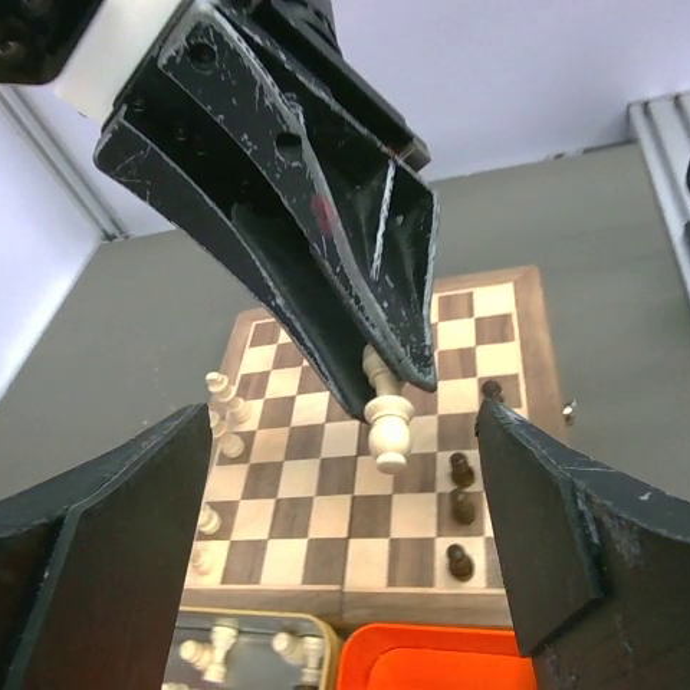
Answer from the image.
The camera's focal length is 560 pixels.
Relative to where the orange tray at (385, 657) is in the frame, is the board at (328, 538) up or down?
up
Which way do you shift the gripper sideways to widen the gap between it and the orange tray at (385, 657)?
left
